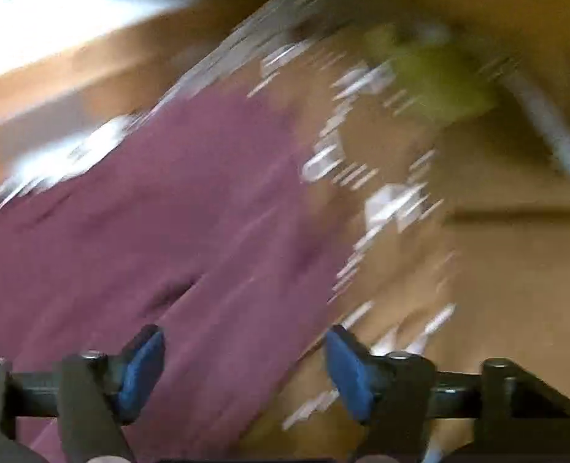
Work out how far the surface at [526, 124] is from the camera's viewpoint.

29.6 centimetres.

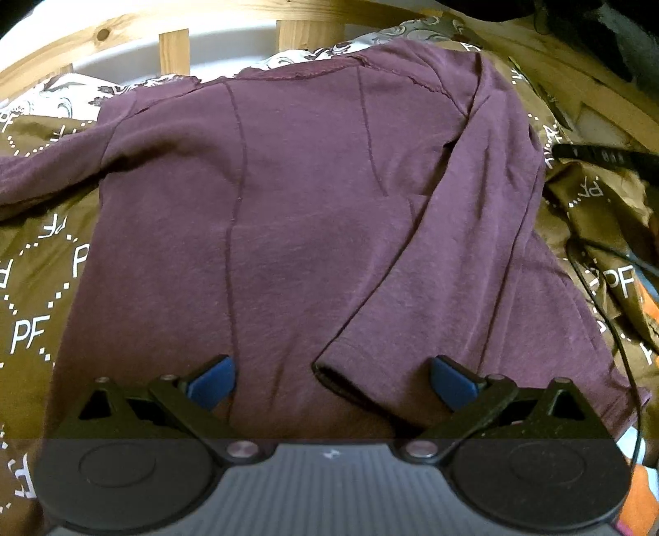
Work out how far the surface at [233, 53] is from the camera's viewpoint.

36.7 centimetres.

